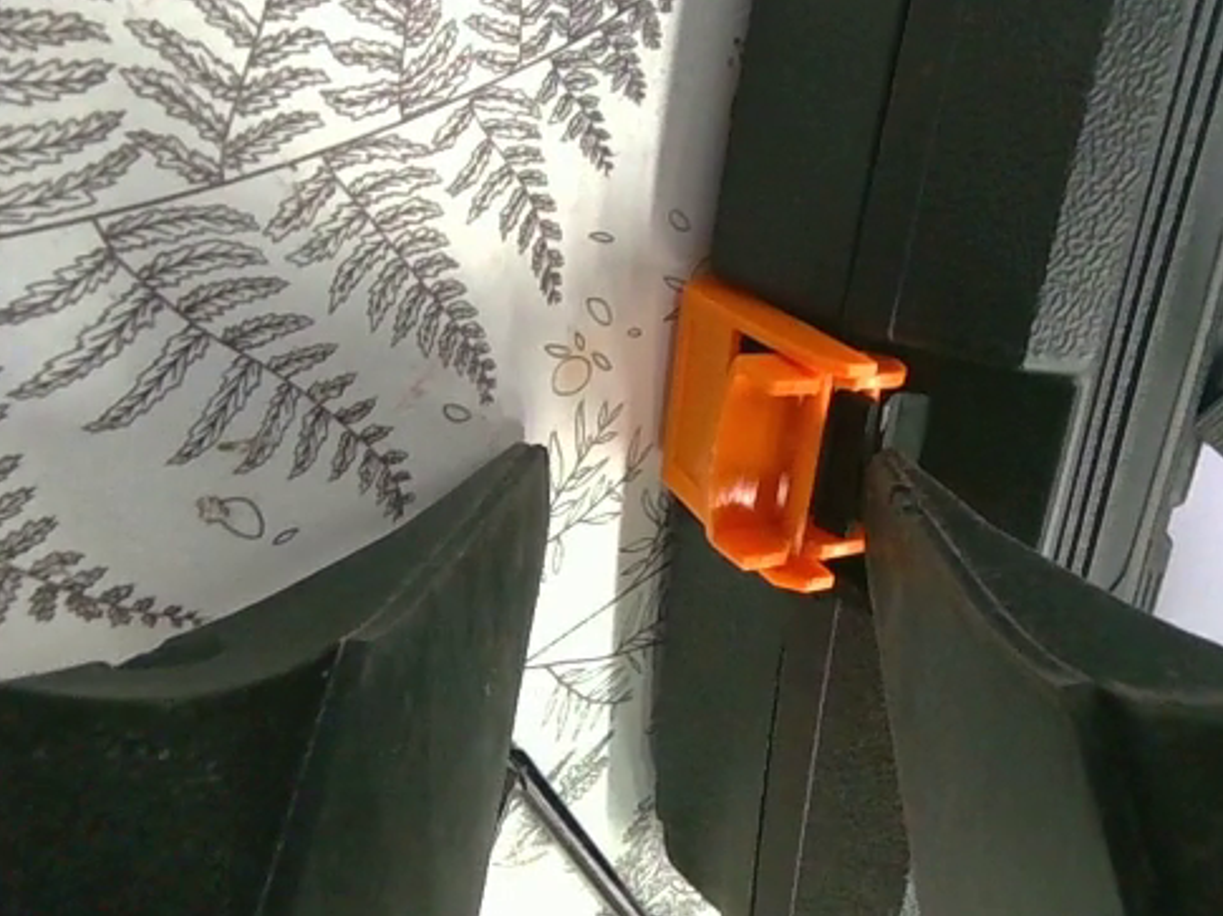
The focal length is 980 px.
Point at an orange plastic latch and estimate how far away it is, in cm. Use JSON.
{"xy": [750, 407], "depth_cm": 14.3}
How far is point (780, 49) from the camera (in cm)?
15.2
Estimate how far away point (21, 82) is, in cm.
8.6
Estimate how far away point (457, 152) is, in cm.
12.5
